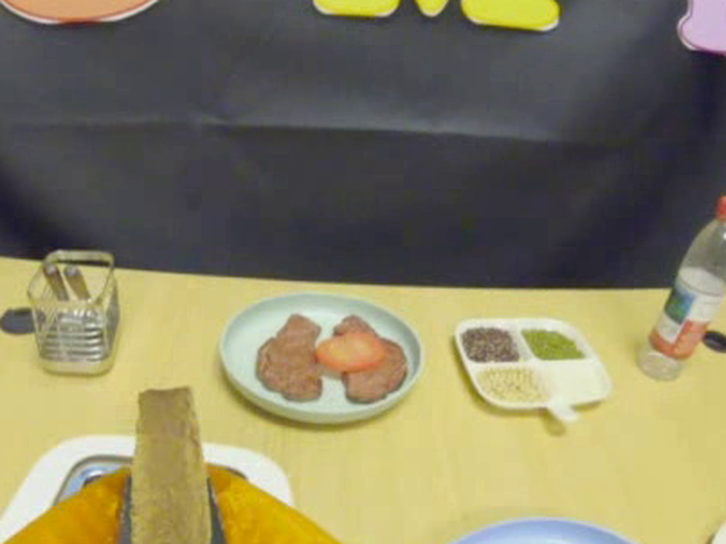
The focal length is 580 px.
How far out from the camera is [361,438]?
492 millimetres

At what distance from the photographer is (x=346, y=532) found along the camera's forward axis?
39.2 centimetres

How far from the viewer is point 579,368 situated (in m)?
0.610

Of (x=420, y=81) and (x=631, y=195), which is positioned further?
(x=631, y=195)

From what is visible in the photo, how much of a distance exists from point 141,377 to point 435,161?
20.24 inches

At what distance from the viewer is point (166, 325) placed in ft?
1.977

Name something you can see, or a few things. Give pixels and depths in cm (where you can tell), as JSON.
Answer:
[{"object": "divided seasoning tray", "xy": [530, 362], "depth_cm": 61.0}, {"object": "wire holder", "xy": [74, 312]}, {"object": "white toaster", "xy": [74, 465], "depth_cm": 23.1}, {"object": "bottle", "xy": [692, 289]}]

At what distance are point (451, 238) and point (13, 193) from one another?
0.643m

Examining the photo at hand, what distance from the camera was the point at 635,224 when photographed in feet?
3.016

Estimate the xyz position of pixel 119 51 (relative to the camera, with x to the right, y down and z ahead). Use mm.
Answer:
(-301, -328, 649)

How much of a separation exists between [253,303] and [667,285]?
794 mm

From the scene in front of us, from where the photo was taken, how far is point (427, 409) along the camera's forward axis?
1.781 feet

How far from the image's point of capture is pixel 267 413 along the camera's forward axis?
505 mm

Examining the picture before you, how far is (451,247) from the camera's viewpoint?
87.1 centimetres

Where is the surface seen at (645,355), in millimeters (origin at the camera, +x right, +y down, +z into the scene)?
(346, 118, 626)

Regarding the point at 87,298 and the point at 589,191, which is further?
the point at 589,191

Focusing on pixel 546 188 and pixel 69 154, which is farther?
pixel 546 188

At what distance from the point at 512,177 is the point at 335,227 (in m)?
0.278
